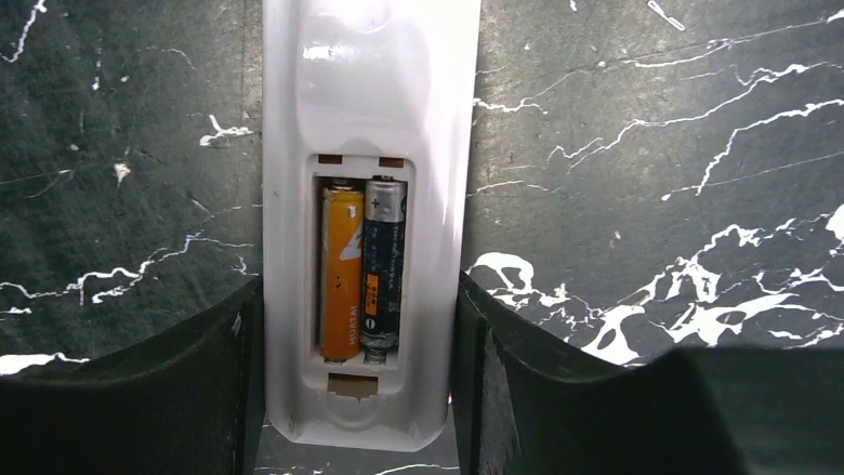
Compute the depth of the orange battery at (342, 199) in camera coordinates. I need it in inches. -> Depth: 4.5 inches.
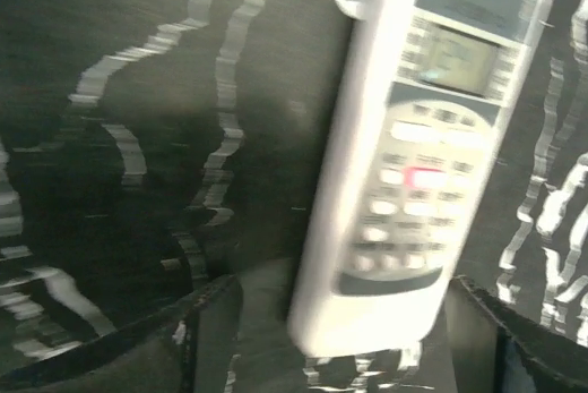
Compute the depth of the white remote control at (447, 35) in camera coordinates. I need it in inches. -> Depth: 5.2 inches.
